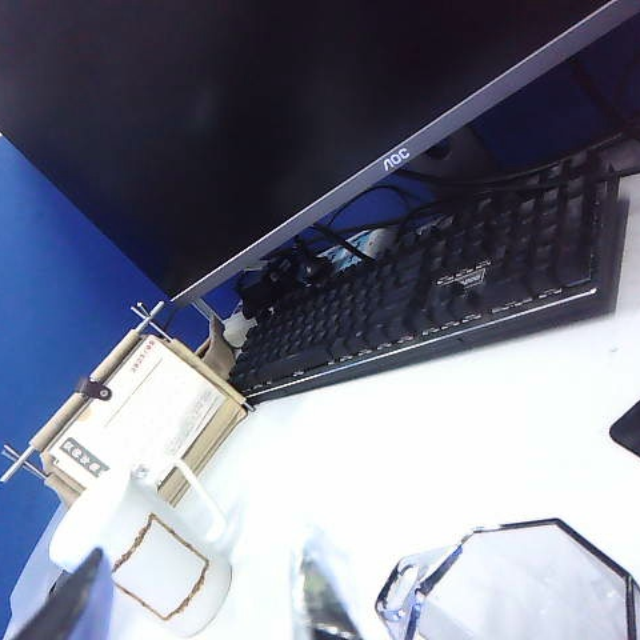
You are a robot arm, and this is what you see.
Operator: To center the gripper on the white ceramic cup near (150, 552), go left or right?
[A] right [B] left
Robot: B
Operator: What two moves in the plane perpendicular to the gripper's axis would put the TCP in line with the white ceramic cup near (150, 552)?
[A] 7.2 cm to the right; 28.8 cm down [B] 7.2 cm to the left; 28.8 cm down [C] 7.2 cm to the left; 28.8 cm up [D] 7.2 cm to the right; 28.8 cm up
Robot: B
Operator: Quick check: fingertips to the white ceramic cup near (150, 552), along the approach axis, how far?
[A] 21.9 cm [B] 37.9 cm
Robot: A
